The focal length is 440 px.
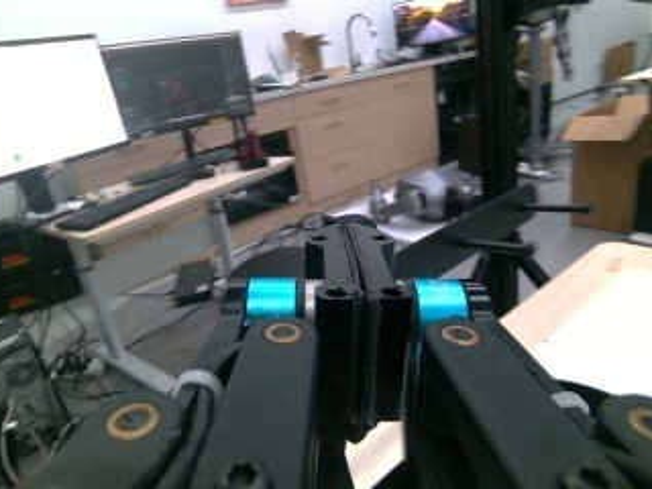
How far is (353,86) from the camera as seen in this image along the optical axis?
2.84 meters

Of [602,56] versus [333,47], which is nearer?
[333,47]

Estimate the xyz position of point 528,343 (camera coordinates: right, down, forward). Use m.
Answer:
(0.204, 0.100, 0.457)

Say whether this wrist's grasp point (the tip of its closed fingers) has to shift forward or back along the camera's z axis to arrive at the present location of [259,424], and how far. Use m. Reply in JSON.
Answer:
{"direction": "back", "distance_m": 0.060}

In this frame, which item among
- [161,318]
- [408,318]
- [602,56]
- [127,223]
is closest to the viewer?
[408,318]

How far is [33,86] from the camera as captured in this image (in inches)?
47.88

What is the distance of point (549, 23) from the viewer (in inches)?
125.16

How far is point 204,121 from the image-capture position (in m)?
1.65

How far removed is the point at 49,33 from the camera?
2.23 metres

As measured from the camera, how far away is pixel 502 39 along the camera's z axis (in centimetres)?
117.1

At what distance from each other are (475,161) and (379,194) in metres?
0.88

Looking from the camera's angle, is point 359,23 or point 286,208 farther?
point 359,23

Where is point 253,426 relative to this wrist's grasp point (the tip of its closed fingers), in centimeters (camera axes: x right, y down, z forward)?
(-1.3, 1.6, -6.0)

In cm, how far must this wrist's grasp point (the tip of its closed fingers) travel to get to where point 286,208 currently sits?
262.5

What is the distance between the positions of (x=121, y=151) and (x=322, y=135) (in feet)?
3.98

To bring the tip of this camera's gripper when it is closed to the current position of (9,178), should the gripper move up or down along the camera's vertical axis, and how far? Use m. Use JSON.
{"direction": "up", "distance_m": 0.193}

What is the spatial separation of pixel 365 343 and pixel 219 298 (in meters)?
1.96

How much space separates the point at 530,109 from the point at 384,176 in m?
1.17

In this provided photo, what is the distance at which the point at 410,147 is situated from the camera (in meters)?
3.29

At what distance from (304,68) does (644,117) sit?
1913 mm

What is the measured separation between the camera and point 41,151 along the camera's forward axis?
1.25m

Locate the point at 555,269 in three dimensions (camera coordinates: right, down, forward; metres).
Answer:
(0.915, 0.102, 1.813)

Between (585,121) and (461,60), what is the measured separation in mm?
1771

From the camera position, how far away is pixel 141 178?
154.5 centimetres

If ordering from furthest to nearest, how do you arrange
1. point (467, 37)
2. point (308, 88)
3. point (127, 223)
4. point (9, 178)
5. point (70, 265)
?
point (467, 37) > point (308, 88) > point (70, 265) > point (9, 178) > point (127, 223)

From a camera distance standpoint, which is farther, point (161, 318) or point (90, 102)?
point (161, 318)

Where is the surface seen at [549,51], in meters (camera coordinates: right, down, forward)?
(1.665, -1.444, 3.373)
